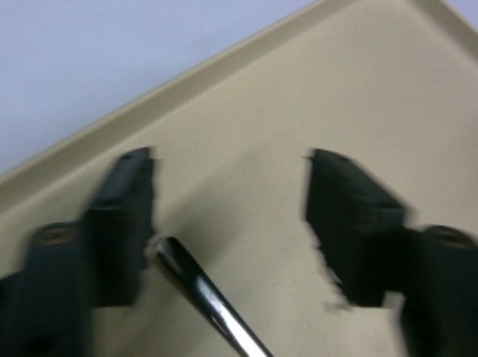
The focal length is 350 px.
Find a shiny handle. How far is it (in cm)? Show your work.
Pixel: (212, 304)
Edge pixels: (199, 311), (220, 292)
Span in pixels = √((220 - 199)² + (311 - 292)²) = 28 px
Physical span ≈ 1.0 cm
Distance from the camera = focal length × physical span / span in pixels = 350 × 1.0 / 28 = 12.5 cm
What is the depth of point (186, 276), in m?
0.124
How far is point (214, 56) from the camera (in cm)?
15.7
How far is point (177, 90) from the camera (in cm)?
14.9
